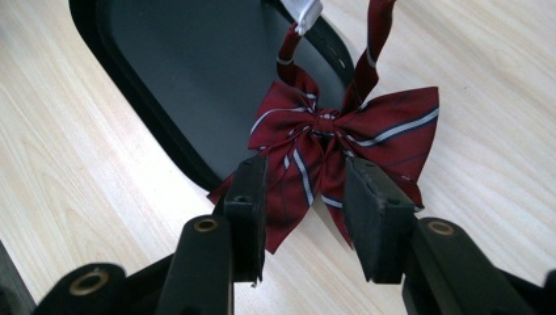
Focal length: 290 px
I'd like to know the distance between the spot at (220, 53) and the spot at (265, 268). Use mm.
It comes to 184 mm.

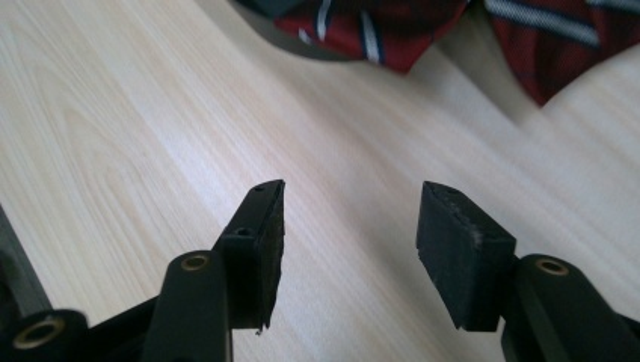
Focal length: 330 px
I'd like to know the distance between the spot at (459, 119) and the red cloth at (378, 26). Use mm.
It comes to 58 mm.

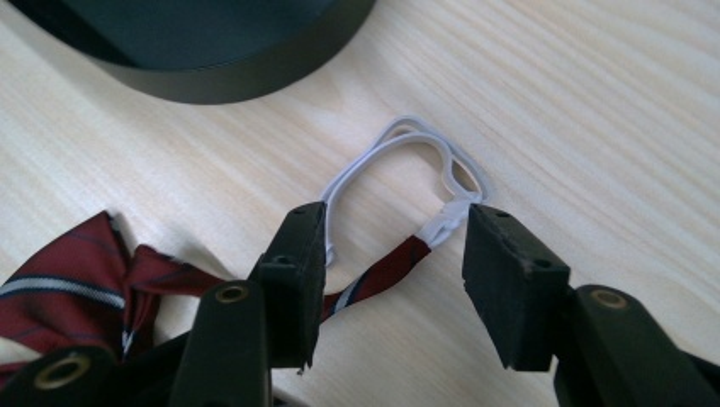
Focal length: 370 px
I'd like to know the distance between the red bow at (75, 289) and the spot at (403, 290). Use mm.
It comes to 123 mm.

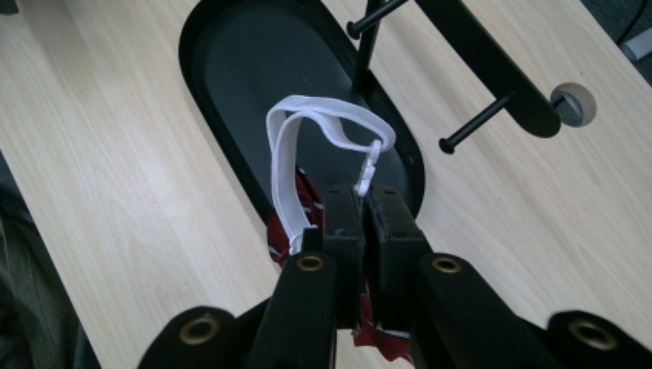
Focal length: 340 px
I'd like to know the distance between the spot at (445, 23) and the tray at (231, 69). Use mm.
It comes to 242 mm.

